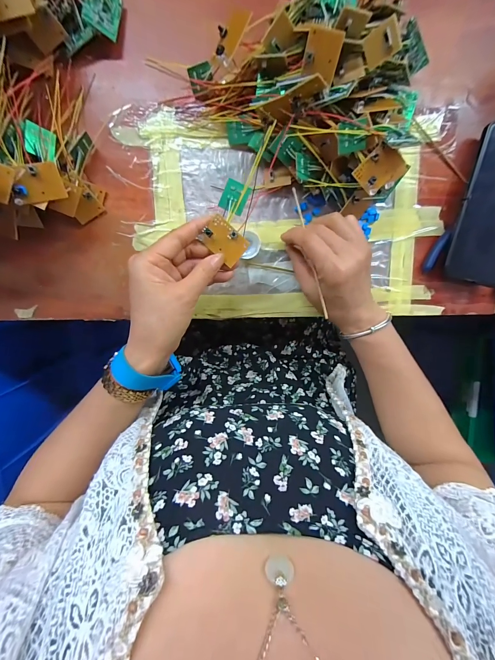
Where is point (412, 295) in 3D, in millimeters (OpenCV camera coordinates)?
(211, -44, 367)

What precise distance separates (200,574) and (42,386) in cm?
47.7

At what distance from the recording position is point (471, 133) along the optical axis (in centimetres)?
34.7

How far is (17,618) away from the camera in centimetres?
14.6

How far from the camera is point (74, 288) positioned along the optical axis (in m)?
0.332

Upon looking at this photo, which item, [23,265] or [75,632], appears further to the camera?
[23,265]

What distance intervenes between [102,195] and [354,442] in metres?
0.354

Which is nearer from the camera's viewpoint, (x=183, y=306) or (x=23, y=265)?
(x=183, y=306)

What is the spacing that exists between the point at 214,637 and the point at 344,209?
0.363 m

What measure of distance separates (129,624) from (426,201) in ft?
1.504

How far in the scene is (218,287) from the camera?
0.338 meters

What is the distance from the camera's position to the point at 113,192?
31.8 centimetres

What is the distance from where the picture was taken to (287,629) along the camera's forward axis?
0.140m

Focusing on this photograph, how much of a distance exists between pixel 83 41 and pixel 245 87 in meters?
0.171

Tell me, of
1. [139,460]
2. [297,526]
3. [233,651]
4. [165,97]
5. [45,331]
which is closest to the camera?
[233,651]

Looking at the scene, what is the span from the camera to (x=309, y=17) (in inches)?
10.48

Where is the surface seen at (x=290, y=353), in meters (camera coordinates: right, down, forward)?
(0.062, 0.034, 0.414)

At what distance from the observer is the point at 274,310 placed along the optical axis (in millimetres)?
347

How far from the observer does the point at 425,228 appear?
352 millimetres

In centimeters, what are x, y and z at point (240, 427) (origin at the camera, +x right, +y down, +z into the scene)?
(-0.6, 8.0, 23.5)

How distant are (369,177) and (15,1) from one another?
0.345m

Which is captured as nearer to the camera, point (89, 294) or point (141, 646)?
point (141, 646)

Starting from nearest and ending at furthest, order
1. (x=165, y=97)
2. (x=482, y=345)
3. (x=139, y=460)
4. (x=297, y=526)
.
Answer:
(x=297, y=526), (x=139, y=460), (x=165, y=97), (x=482, y=345)
